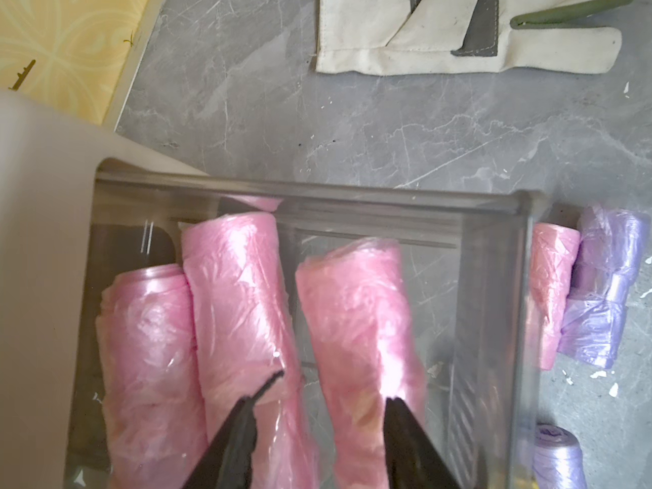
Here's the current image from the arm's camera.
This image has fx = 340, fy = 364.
**Question:** From the camera's view, to reach the pink roll at (x=232, y=262), which way must the stored lilac roll at (x=613, y=230) travel horizontally? Return JSON.
**Answer:** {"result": "left"}

**Question:** Moving the pink roll at (x=232, y=262) so it sits at the stored lilac roll at (x=613, y=230): farther from the camera, or closer to the camera? Return JSON.
**Answer:** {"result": "farther"}

**Question:** Should the gripper move down or up in the image if it needs to back off from the pink roll at (x=232, y=262)? Return JSON.
**Answer:** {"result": "down"}

